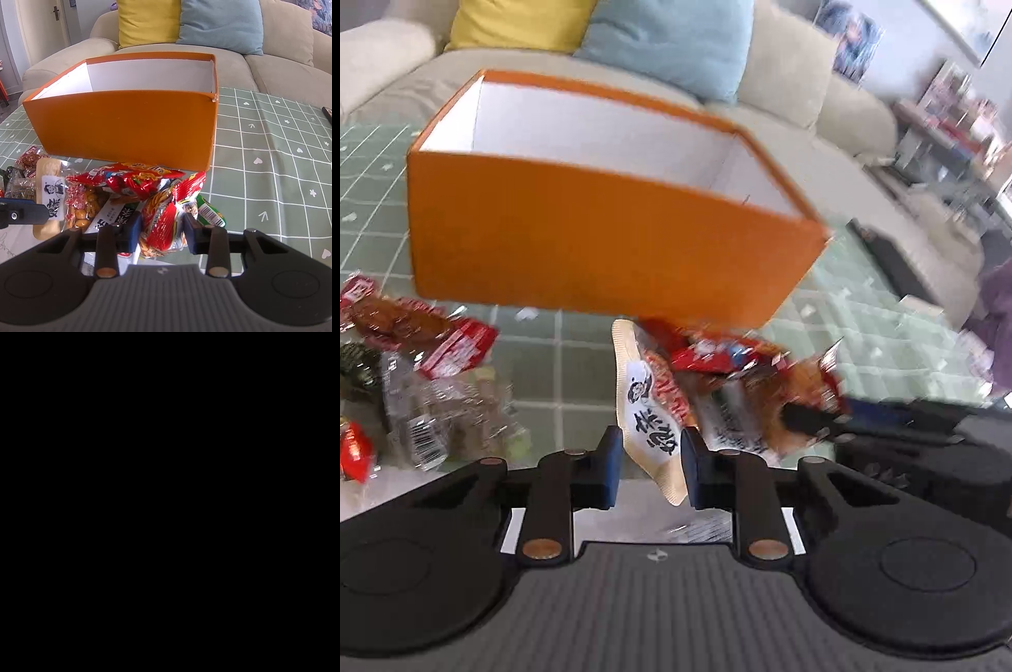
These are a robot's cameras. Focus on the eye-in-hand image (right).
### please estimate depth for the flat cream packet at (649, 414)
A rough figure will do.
The camera is separated from the flat cream packet at (649, 414) by 17 cm.

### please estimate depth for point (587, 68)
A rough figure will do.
The camera is separated from point (587, 68) by 73 cm.

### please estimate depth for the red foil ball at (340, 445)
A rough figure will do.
The camera is separated from the red foil ball at (340, 445) by 13 cm.

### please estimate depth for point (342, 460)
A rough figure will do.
The camera is separated from point (342, 460) by 12 cm.

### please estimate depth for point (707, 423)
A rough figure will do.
The camera is separated from point (707, 423) by 24 cm.

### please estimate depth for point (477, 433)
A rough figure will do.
The camera is separated from point (477, 433) by 17 cm.

